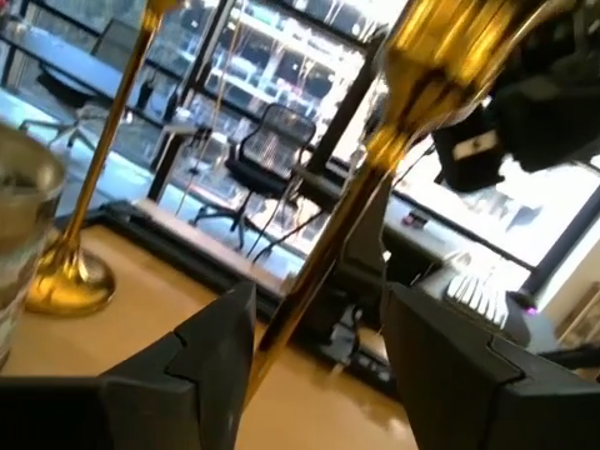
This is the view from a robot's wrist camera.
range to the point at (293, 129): 3.34 m
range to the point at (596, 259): 2.99 m
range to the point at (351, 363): 0.59 m
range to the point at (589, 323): 3.02 m
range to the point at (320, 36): 3.22 m
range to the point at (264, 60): 3.30 m
